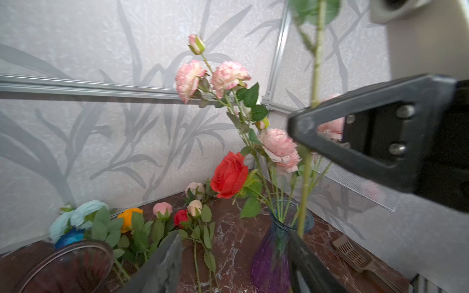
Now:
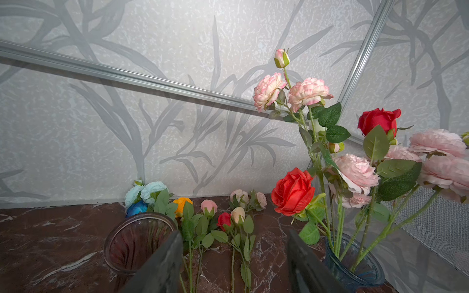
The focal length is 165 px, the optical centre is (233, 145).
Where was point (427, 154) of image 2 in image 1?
hidden
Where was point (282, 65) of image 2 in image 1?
[198, 52]
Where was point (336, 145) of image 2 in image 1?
[261, 122]
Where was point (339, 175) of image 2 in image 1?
[264, 150]
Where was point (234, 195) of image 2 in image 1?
[189, 189]
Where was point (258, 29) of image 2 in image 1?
[175, 11]
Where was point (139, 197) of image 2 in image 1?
[70, 225]
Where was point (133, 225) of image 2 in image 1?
[52, 266]
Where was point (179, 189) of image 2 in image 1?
[124, 200]
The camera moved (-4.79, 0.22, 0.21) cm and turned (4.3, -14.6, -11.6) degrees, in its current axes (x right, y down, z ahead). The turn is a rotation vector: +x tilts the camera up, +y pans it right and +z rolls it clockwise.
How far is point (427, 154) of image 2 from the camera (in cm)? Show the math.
Match in image 1: hidden, so can't triangulate
Depth by eye: about 30.9 cm
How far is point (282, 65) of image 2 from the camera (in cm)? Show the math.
Match in image 1: (198, 52)
Lens distortion: small, but non-square pixels can throw off triangulation
Depth by eye: about 30.9 cm
